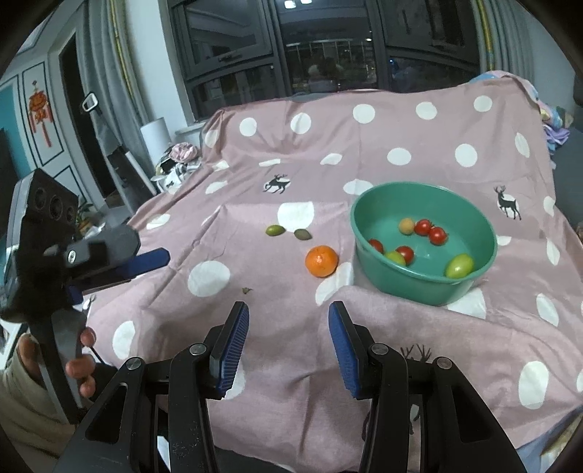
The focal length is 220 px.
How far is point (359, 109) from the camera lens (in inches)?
22.61

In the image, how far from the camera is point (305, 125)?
2.092 feet

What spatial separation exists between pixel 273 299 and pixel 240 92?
1.42m

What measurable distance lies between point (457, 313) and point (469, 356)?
0.06 m

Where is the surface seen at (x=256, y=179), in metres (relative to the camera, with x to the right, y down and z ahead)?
(-0.092, -0.194, 0.599)

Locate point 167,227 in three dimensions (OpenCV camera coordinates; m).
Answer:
(-0.302, -0.052, 0.494)

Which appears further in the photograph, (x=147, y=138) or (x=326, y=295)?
(x=147, y=138)

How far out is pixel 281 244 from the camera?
380 mm

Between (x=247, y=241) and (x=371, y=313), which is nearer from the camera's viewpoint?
(x=371, y=313)

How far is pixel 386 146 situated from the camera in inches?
22.09

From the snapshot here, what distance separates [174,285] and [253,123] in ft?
2.01

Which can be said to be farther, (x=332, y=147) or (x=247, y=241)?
(x=332, y=147)

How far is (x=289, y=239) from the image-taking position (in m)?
0.39

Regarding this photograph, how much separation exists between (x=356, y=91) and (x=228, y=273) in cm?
66.3

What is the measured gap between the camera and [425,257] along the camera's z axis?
29.8 cm

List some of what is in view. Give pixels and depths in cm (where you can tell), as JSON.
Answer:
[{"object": "small leaf scrap", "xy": [246, 290], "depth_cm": 31.4}, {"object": "orange", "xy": [320, 261], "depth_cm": 28.8}, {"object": "pink cloth", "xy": [400, 145], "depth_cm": 54.2}, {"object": "dark window", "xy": [328, 47]}, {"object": "green bowl", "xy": [485, 250]}]

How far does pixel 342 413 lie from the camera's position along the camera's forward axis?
6.53 inches

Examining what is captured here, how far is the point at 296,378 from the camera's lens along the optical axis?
180mm
